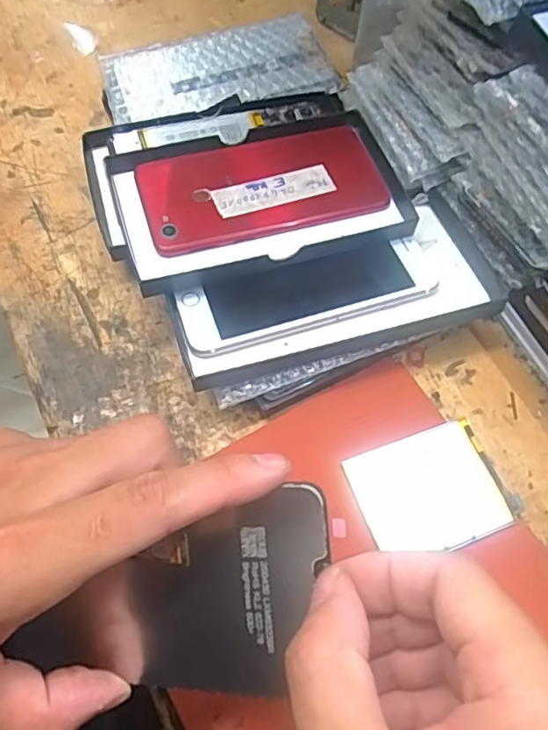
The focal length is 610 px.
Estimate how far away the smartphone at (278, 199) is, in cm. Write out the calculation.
Opposite edges: (145, 215), (376, 165)
True size across the line of sight ~ 15.5 cm
Size in the image = sqrt((376 - 145)**2 + (215 - 165)**2) = 236 px
Distance = focal length * true size / size in the image = 610 * 15.5 / 236 = 40.1 cm
